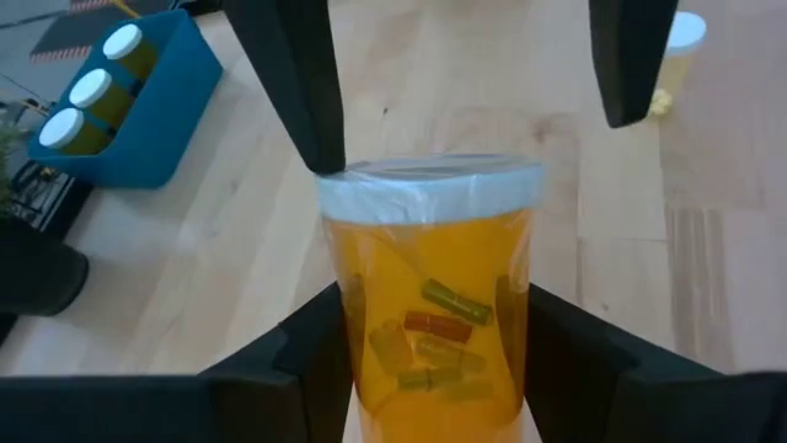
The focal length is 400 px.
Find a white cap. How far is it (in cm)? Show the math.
Location: (124, 38)
Endpoints: (107, 56), (137, 26)
Span in pixels = √((137 − 107)² + (56 − 26)²) = 42 px
Physical span ≈ 4.5 cm
Depth = focal length × physical span ÷ span in pixels = 400 × 4.5 ÷ 42 = 42.9 cm
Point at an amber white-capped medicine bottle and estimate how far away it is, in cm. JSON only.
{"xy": [690, 26], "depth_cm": 21.0}
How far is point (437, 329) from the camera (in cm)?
6.8
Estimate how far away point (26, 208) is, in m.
0.414
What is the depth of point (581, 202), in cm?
25.1
